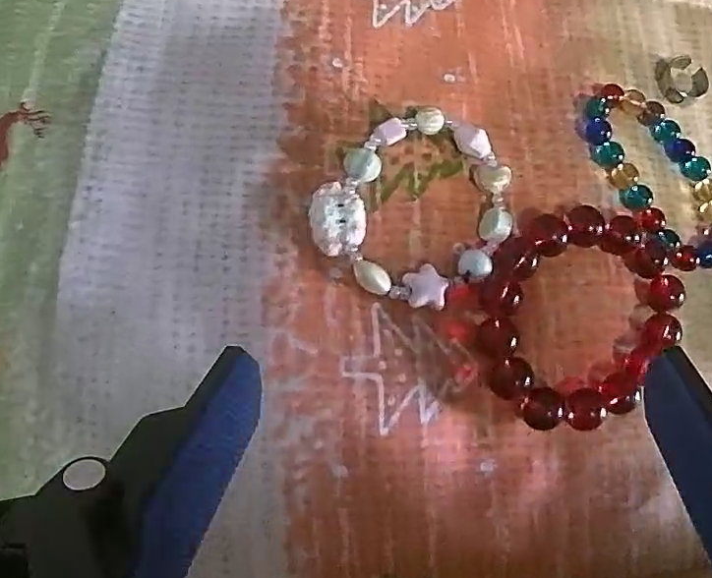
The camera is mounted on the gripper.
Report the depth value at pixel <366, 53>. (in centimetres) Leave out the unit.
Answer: 19.7
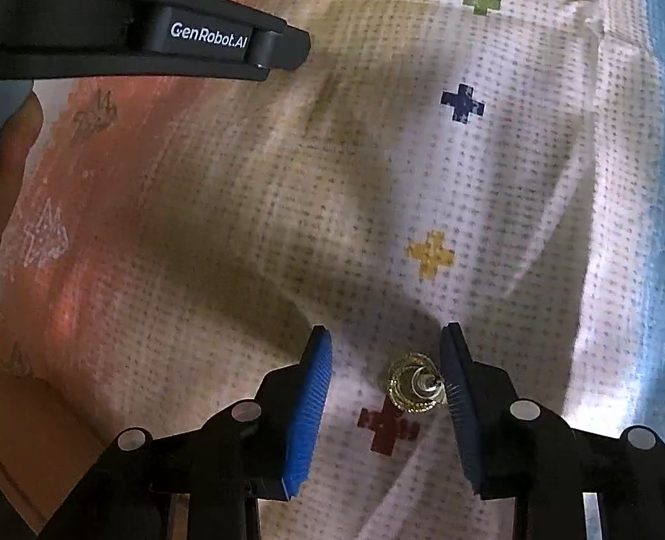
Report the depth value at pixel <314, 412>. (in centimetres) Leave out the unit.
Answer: 9.3
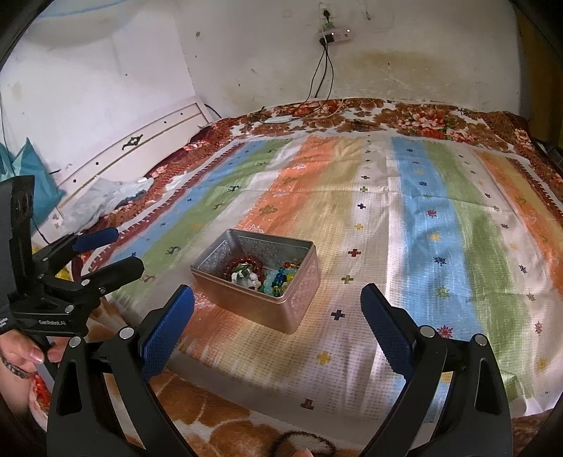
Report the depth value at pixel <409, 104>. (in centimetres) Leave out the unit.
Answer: 77.2
